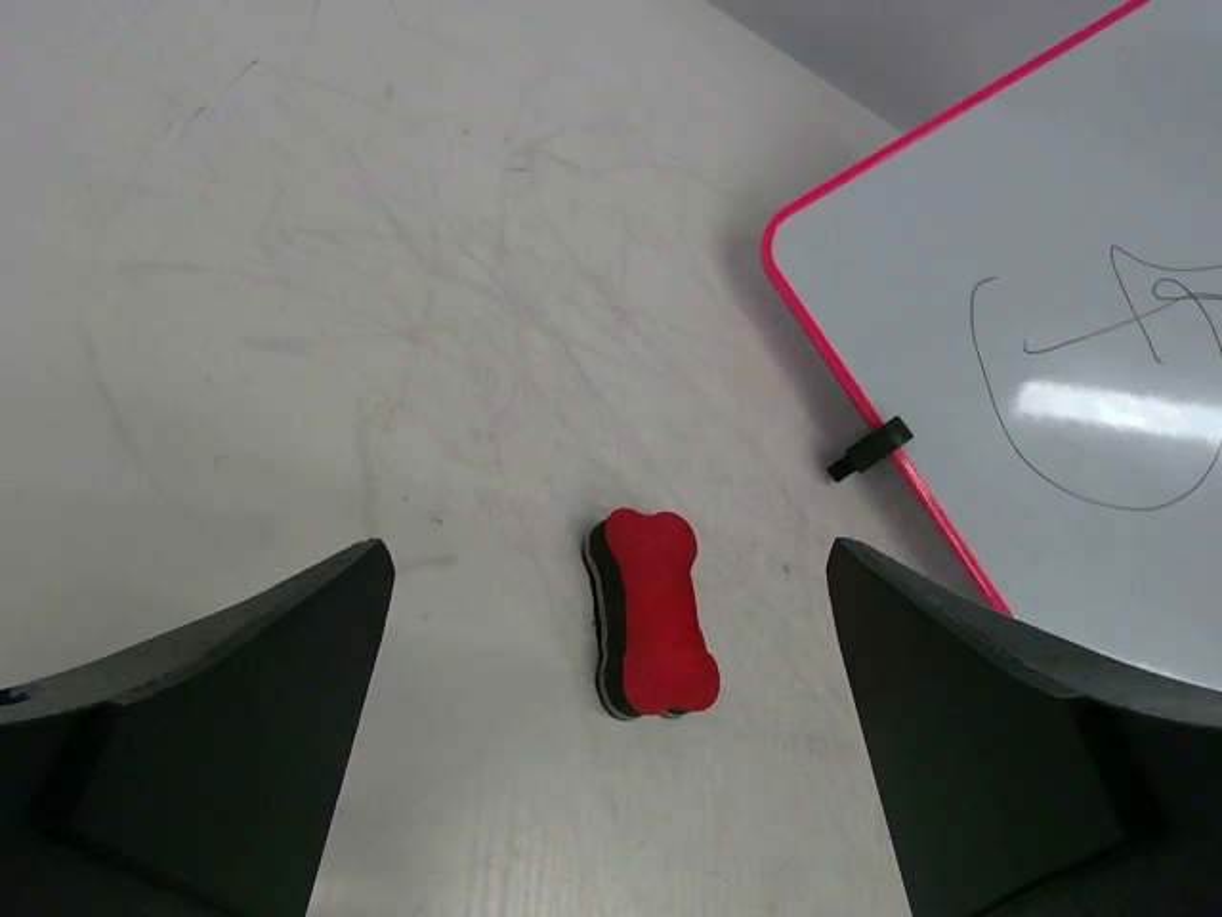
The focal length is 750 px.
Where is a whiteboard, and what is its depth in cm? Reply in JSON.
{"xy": [1003, 281], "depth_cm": 36.5}
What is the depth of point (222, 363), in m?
0.238
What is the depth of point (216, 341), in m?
0.240
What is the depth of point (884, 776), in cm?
12.0
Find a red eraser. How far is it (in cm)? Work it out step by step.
Pixel: (655, 660)
Edges: (642, 514), (661, 714)
Apparent size = √((661 − 642)² + (714 − 514)²) = 201 px
Physical size ≈ 6.9 cm
Distance from the camera = focal length × physical size / apparent size = 750 × 6.9 / 201 = 25.7 cm
